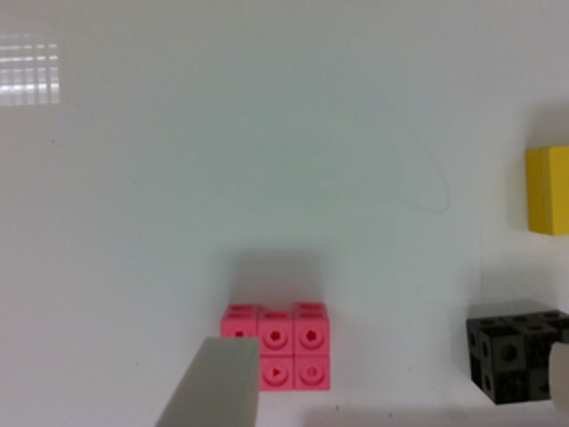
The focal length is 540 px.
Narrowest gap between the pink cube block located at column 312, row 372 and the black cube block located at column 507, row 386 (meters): 0.09
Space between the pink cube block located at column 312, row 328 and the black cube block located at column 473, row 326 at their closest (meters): 0.09
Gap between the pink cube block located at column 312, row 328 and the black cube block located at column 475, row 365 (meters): 0.09
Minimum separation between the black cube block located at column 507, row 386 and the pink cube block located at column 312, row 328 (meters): 0.09
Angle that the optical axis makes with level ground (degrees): 87
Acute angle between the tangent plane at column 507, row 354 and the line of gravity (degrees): 86
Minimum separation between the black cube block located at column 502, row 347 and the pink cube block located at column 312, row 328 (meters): 0.08
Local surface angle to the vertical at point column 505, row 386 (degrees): 87
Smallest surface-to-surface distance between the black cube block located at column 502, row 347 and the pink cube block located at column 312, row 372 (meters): 0.08
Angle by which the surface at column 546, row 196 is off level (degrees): 88
